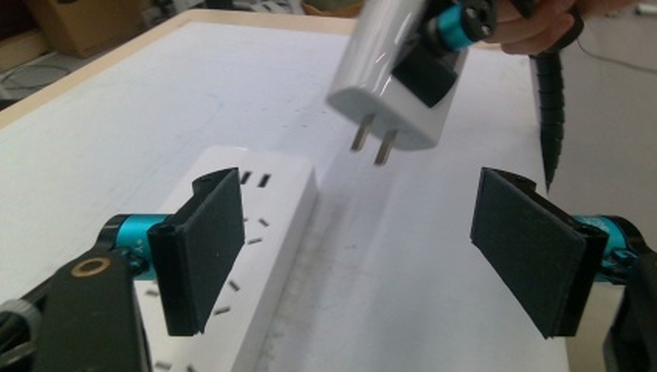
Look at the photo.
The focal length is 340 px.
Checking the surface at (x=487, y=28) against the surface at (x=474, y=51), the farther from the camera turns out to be the surface at (x=474, y=51).
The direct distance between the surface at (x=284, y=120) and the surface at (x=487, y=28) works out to two hundred thirty-four millimetres.
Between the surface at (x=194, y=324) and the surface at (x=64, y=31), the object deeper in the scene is the surface at (x=64, y=31).
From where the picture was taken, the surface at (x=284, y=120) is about three hundred twenty-eight millimetres away.
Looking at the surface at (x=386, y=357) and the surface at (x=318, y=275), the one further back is the surface at (x=318, y=275).
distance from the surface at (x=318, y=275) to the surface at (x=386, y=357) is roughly sixty millimetres
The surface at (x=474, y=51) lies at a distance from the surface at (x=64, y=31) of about two thousand three hundred eighty-nine millimetres.
